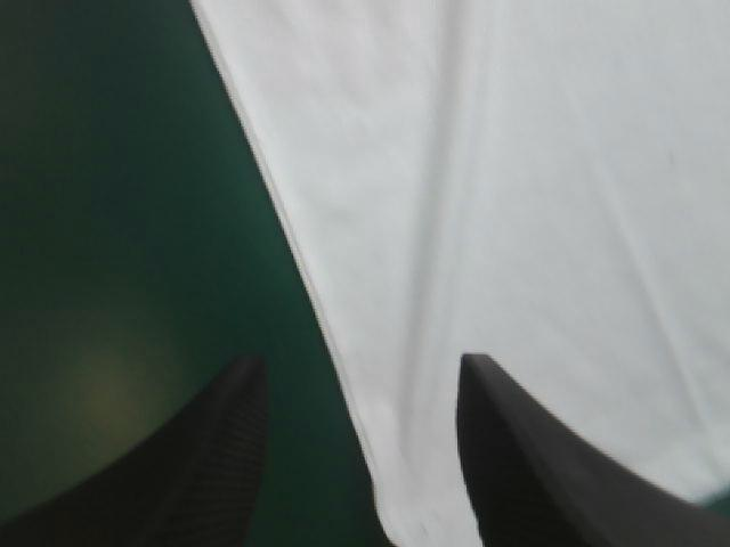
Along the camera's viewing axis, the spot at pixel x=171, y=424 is 9 cm out.
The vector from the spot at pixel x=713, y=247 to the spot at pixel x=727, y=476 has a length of 11 cm.
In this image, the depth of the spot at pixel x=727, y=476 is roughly 27 cm.
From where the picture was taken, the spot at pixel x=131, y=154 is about 26 cm away.
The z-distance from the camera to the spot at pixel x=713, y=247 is 27 cm.
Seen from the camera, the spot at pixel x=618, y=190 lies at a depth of 27 cm.
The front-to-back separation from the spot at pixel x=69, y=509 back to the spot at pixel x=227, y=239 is 20 cm.
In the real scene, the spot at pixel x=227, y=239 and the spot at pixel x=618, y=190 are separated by 19 cm, point to point.
